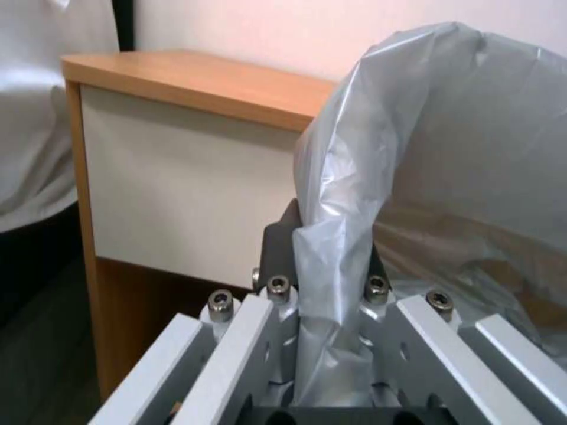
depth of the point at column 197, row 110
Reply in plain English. From where the picture was taken, the point at column 197, row 110 is about 26.3 cm away.
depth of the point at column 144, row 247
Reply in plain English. From where the picture was taken, the point at column 144, row 247 is about 31.9 cm away.
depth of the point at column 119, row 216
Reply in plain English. From where the picture was taken, the point at column 119, row 216 is about 30.9 cm away.
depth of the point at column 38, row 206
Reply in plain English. From where the picture was taken, the point at column 38, row 206 is about 33.4 cm away.
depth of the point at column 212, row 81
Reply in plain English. From where the picture was taken, the point at column 212, row 81 is about 31.5 cm away.
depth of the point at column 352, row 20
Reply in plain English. From where the picture was taken, the point at column 352, row 20 is about 54.5 cm away.
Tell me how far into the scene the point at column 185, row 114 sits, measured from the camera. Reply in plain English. Measured from the camera, the point at column 185, row 114 is 26.6 cm away.
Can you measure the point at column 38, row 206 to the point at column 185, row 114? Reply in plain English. The direct distance between the point at column 38, row 206 and the point at column 185, row 114 works out to 21.7 cm.
